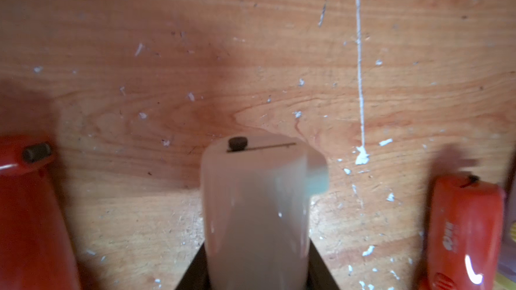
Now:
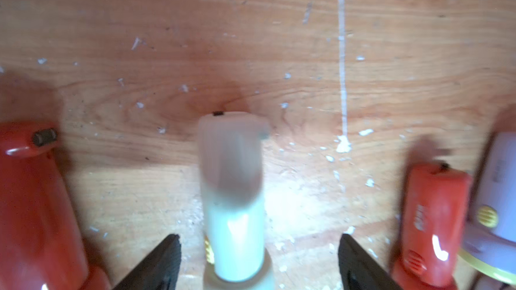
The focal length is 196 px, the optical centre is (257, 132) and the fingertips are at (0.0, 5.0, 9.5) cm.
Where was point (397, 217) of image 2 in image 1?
[421, 234]
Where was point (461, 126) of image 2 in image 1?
[488, 134]
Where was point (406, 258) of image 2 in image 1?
[433, 281]
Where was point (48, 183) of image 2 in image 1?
[39, 204]
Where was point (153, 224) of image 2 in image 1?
[155, 246]
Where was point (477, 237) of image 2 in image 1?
[511, 257]
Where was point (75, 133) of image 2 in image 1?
[72, 147]
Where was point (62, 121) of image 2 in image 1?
[59, 134]
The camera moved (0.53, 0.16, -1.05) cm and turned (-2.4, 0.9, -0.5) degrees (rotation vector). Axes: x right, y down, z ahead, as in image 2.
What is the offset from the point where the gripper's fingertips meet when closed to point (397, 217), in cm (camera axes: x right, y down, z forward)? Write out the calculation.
In image 1: (421, 234)
Lens distortion: small
With the camera's turn undone = (421, 234) rotated by (2.4, -0.9, 0.5) degrees = (412, 224)
Disparity in x = 412 − 397 = 15 px
Pixels from centre = 412 − 257 = 155 px
Depth = (focal length × move right − pixels from centre × move ahead) / disparity = (196 × 0.53 − 155 × (-1.05)) / 15 = (103.88 − (-162.75)) / 15 = 266.63 / 15 = 17.8 cm
Right of the camera ≈ 12.7 cm
Down from the camera ≈ 7.2 cm
Offset = (right, down, depth) − fingertips = (12.7, 7.2, 17.8) − (0.0, 5.0, 9.5) = (12.7, 2.2, 8.3) cm
Between the fingers? no
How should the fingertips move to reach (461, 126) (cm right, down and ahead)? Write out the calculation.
In image 1: (488, 134)
Lens distortion: small
With the camera's turn undone = (488, 134) rotated by (2.4, -0.9, 0.5) degrees = (481, 128)
Disparity in x = 481 − 461 = 20 px
Pixels from centre = 481 − 257 = 224 px
Depth = (focal length × move right − pixels from centre × move ahead) / disparity = (196 × 0.53 − 224 × (-1.05)) / 20 = (103.88 − (-235.2)) / 20 = 339.08 / 20 = 17.0 cm
Right of the camera = (x − centre x) × depth / focal length = (461 − 257) × 17.0 / 196 = 17.7 cm
Down from the camera = (y − centre y) × depth / focal length = (126 − 132) × 17.0 / 196 = -0.5 cm
Offset = (right, down, depth) − fingertips = (17.7, -0.5, 17.0) − (0.0, 5.0, 9.5) = (17.7, -5.5, 7.5) cm
Between the fingers? no
